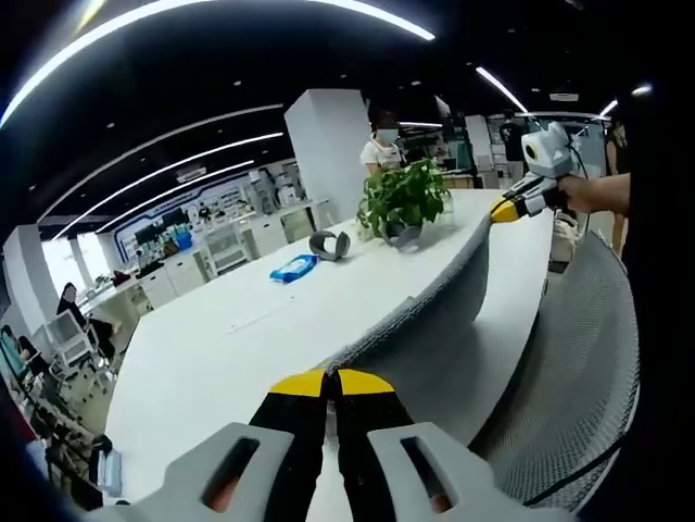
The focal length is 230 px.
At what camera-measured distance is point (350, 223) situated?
1.41 meters

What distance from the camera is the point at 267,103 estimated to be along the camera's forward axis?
3269 millimetres

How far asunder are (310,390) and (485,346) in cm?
36.0

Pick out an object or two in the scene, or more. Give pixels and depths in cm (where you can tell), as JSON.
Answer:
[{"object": "grey towel", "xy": [436, 310]}, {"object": "blue packet", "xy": [290, 269], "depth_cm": 83.8}, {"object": "white table", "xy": [217, 358], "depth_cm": 46.9}, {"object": "potted green plant", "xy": [404, 202], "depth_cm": 79.7}, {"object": "grey headset", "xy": [328, 246]}]

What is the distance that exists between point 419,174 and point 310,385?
33.45 inches

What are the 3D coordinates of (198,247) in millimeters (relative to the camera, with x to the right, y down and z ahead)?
(-1896, -231, 2658)

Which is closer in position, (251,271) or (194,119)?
(251,271)

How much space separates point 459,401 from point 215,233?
9.618 ft

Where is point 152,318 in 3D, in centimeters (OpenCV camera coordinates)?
(-88.1, 25.1, 79.3)

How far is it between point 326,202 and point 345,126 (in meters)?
1.34

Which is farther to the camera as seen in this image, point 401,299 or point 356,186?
point 356,186

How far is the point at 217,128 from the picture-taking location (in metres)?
3.59

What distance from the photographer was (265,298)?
0.72m

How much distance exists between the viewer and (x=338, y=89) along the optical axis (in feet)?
10.00

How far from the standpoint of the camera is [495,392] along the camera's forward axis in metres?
0.23

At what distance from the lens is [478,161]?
273.2 cm

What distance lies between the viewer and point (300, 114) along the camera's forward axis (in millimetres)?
3320
